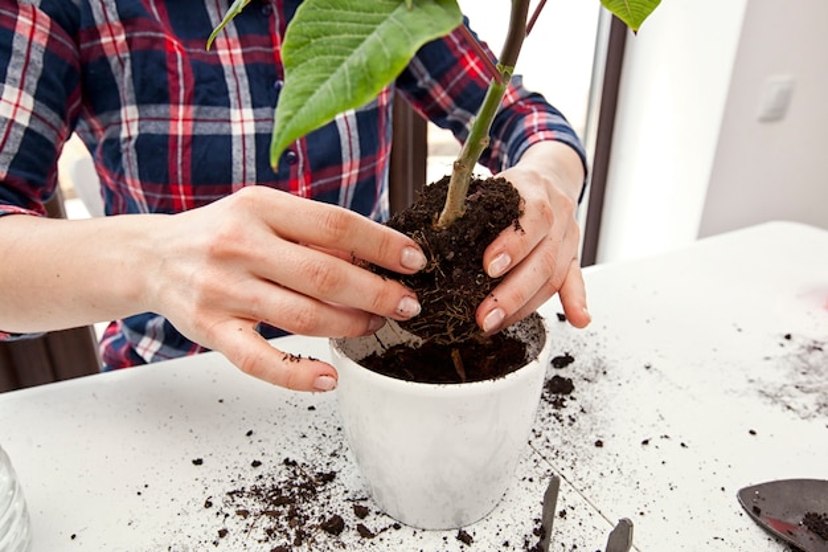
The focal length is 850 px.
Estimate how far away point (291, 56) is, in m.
0.40
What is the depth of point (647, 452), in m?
0.66
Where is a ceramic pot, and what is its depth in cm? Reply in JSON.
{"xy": [437, 430], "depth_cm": 53.6}
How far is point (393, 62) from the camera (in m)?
0.38
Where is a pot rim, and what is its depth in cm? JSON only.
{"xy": [449, 387], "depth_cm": 52.2}
